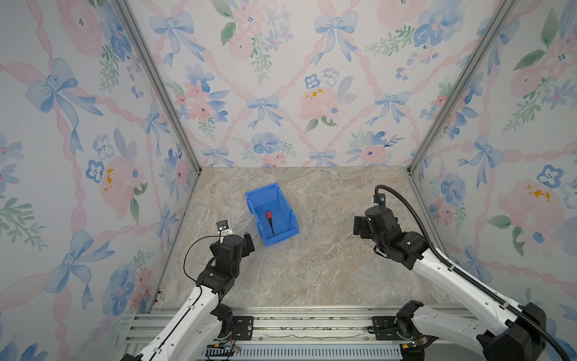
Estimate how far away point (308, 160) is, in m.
1.224
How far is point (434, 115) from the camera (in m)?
1.005
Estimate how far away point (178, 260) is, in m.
0.910
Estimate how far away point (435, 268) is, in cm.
49.2
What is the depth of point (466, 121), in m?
0.882
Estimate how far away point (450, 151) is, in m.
0.977
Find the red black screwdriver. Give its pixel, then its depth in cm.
(269, 214), 102.3 cm
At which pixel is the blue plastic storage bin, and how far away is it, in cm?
(270, 197), 105.1 cm
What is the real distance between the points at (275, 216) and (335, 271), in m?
0.354
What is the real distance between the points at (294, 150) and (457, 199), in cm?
75.9
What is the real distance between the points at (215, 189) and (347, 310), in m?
0.802
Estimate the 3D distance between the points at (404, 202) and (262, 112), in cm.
72.8
